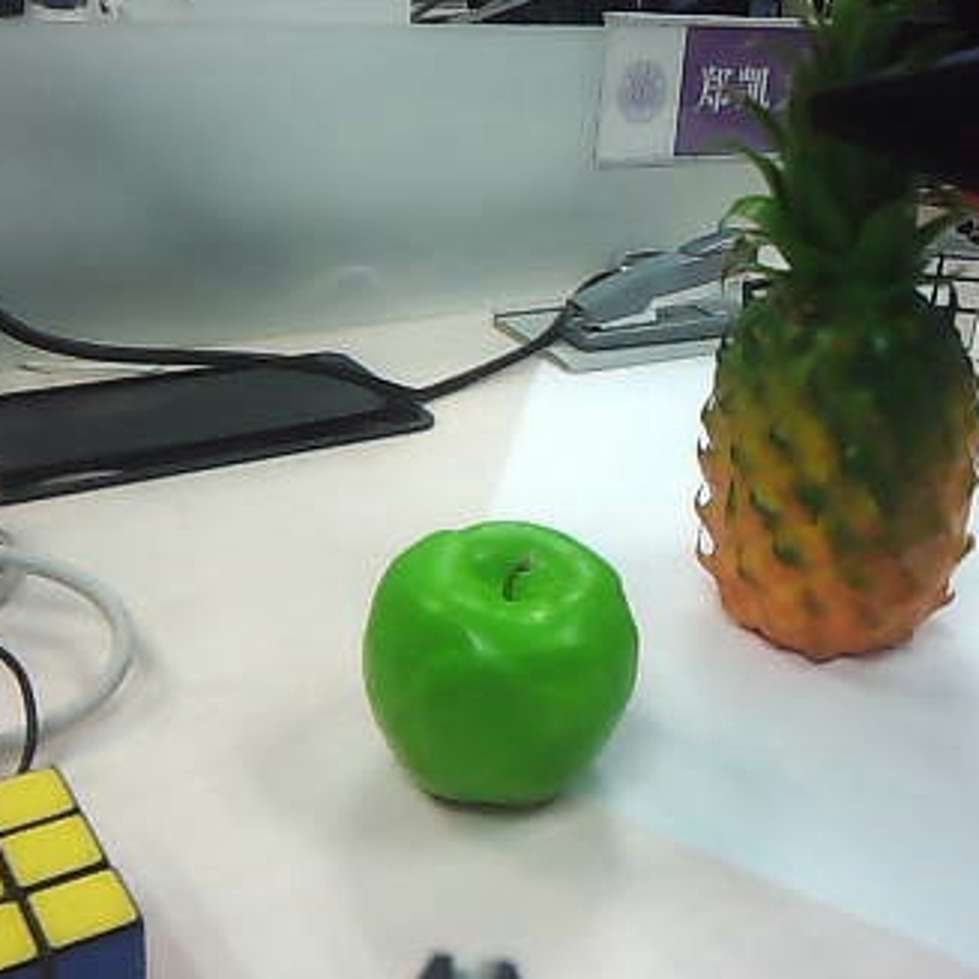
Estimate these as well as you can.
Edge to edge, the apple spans 76mm.
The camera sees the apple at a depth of 362mm.
